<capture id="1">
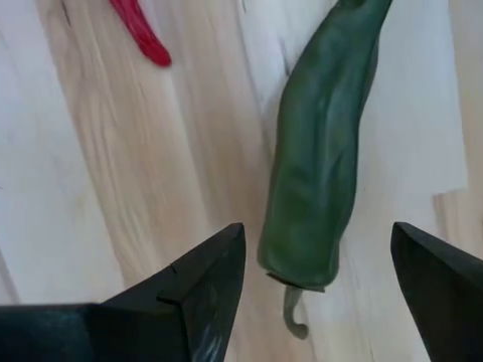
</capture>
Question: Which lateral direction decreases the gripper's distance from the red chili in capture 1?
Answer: left

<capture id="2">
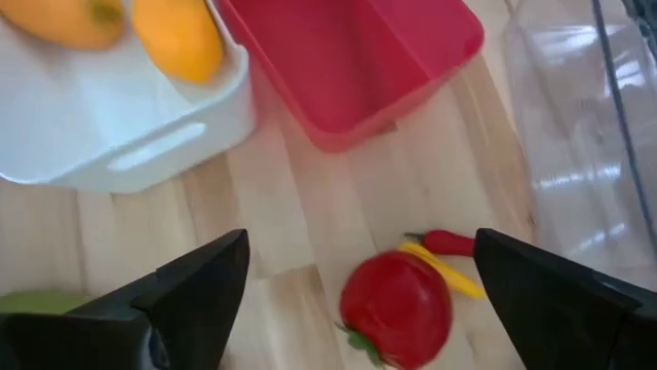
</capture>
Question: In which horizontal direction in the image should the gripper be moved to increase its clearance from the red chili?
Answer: left

